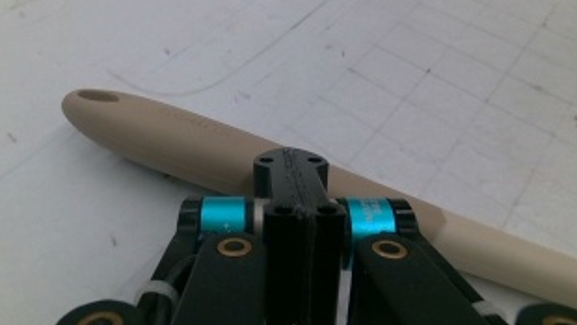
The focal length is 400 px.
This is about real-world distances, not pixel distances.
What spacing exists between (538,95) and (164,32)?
5.88 inches

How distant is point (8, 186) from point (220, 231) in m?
0.087

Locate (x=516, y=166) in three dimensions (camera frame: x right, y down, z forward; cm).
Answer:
(7.4, 0.1, 14.1)

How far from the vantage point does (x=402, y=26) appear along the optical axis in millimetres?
180

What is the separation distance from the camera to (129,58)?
0.510ft

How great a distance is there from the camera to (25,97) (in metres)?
0.139

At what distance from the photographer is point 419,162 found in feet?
0.452

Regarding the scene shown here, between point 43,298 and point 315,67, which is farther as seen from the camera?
point 315,67

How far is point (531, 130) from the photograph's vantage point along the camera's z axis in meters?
0.151

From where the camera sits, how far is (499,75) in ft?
0.546

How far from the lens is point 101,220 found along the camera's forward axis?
0.114 metres

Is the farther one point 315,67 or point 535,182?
point 315,67

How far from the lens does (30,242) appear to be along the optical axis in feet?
0.354

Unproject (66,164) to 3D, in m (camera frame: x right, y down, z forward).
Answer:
(-0.073, 0.001, 0.124)

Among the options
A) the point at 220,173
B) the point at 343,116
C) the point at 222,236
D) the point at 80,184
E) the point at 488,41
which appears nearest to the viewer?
the point at 222,236

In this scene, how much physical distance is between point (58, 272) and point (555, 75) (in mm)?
190

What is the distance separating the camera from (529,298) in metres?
0.101

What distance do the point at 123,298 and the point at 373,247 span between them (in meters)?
0.070

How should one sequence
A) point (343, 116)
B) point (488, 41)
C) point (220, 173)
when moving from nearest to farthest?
point (220, 173), point (343, 116), point (488, 41)

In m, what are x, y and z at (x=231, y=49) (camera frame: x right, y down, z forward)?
(-0.024, -0.046, 0.163)

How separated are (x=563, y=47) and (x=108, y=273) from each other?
0.641 ft

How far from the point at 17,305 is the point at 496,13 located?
21.5cm

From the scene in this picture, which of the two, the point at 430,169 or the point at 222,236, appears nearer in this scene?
the point at 222,236
